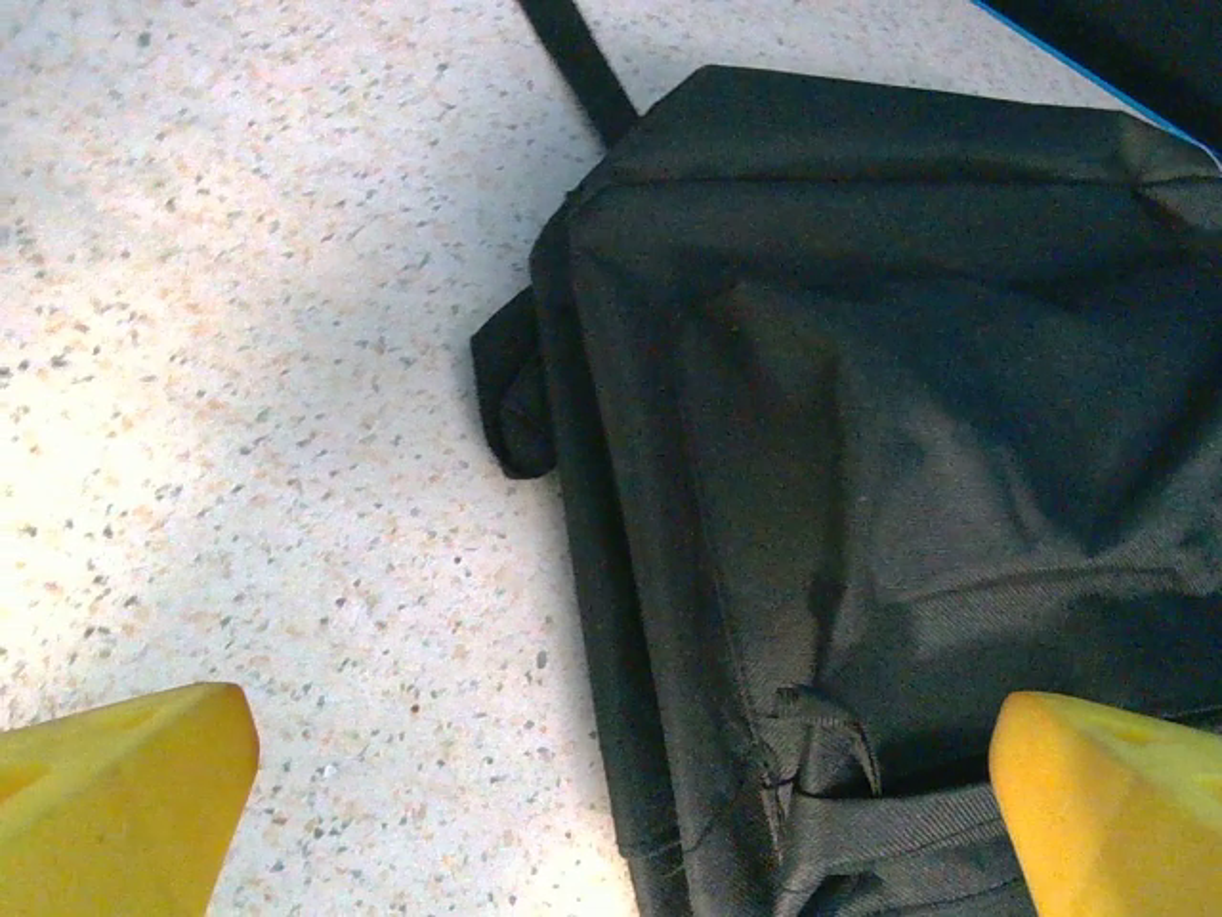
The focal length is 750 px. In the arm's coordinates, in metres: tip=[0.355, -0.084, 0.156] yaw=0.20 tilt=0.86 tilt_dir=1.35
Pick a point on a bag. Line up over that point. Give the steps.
Bag: at (871, 348)
Going straight down, the gripper lands at: (416, 699)
Gap right in the image ≈ 0.098 m
Gap up in the image ≈ 0.093 m
Image right, in the arm's axes = (cos(yaw), sin(yaw)) = (cos(0.20), sin(0.20)) = (0.980, 0.199)
Image up, in the arm's axes = (-sin(yaw), cos(yaw)) = (-0.199, 0.980)
Move = gap right × image right + gap up × image up = 0.098 × (0.980, 0.199) + 0.093 × (-0.199, 0.980) = (0.078, 0.111) m
New position = tip + move = (0.355, -0.084) + (0.078, 0.111) = (0.433, 0.027) m
Length of the move = √(0.078² + 0.111²) = 0.136 m
Lined up already (within 0.02 m)? 0.136 ≥ 0.02, so no
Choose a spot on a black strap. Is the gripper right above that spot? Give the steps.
Black strap: at (592, 85)
Going straight down, the gripper lands at: (416, 699)
Gap right in the image ≈ 0.049 m
Gap up in the image ≈ 0.235 m
Image right, in the arm's axes = (cos(yaw), sin(yaw)) = (cos(0.20), sin(0.20)) = (0.980, 0.199)
Image up, in the arm's axes = (-sin(yaw), cos(yaw)) = (-0.199, 0.980)
Move = gap right × image right + gap up × image up = 0.049 × (0.980, 0.199) + 0.235 × (-0.199, 0.980) = (0.001, 0.240) m
New position = tip + move = (0.355, -0.084) + (0.001, 0.240) = (0.356, 0.156) m
Length of the move = √(0.001² + 0.240²) = 0.240 m
Lined up (within 0.02 m)? 0.240 ≥ 0.02, so no
